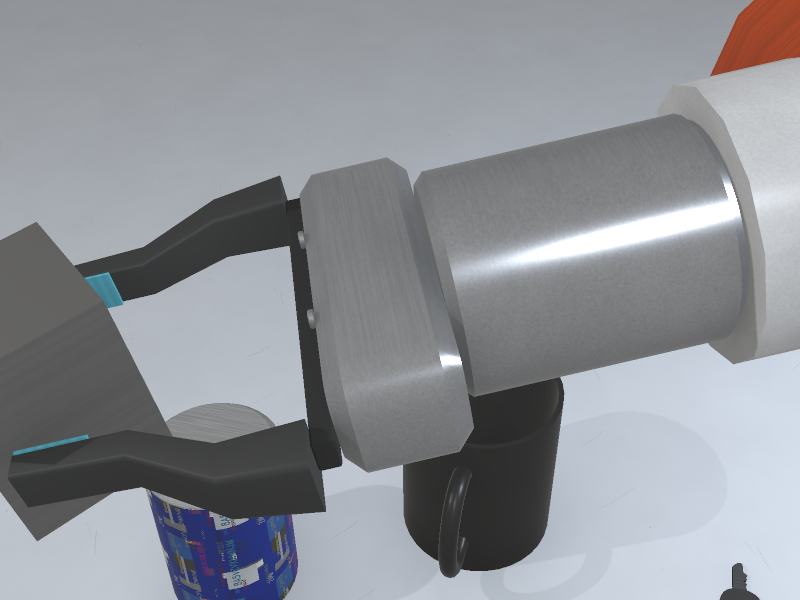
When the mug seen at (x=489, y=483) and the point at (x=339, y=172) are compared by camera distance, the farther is the mug seen at (x=489, y=483).
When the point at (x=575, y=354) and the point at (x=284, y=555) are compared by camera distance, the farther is the point at (x=284, y=555).
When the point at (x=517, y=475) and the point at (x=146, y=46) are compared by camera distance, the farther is the point at (x=146, y=46).
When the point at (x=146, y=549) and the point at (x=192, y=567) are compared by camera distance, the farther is the point at (x=146, y=549).
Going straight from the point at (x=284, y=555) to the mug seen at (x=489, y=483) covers 122 millimetres.
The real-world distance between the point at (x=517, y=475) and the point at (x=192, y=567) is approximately 181 millimetres.
